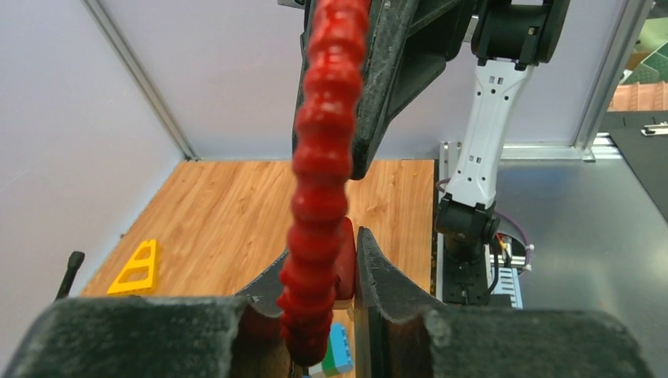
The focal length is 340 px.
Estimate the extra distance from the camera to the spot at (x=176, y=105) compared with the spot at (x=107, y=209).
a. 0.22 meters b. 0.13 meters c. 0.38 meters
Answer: b
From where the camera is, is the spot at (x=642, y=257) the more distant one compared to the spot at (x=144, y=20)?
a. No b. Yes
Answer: a
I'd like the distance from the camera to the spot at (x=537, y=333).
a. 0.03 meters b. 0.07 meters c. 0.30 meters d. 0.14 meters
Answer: a
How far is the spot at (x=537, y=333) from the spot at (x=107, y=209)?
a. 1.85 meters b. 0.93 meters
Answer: b
